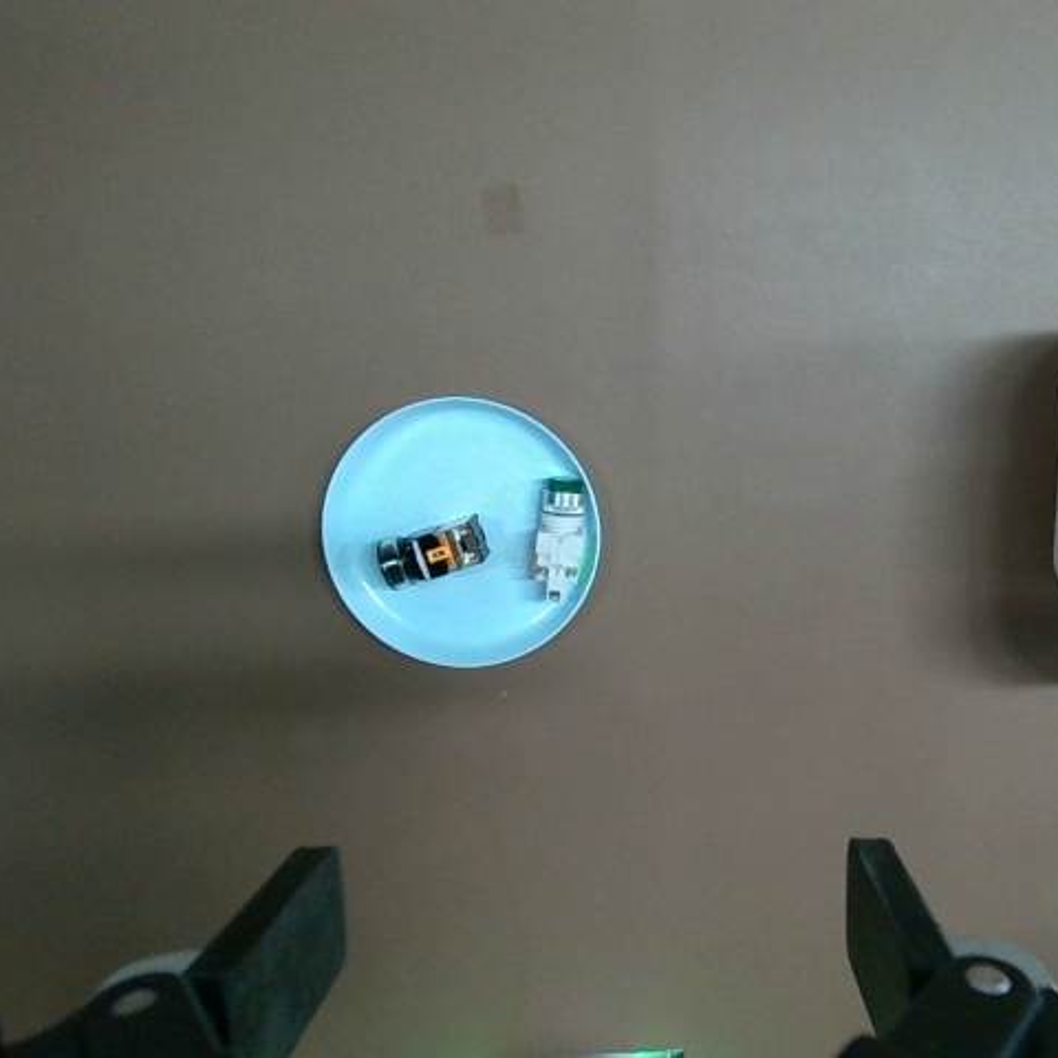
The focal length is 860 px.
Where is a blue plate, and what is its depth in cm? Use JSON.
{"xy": [446, 635], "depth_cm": 60.1}
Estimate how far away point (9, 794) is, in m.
0.61
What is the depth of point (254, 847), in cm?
62.8
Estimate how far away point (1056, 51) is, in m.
0.55
